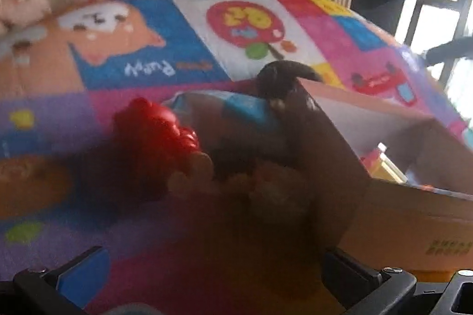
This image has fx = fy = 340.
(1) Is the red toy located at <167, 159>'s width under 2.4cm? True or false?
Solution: False
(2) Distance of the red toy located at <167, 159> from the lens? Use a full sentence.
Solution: The distance between the lens and the red toy located at <167, 159> is 22.4cm.
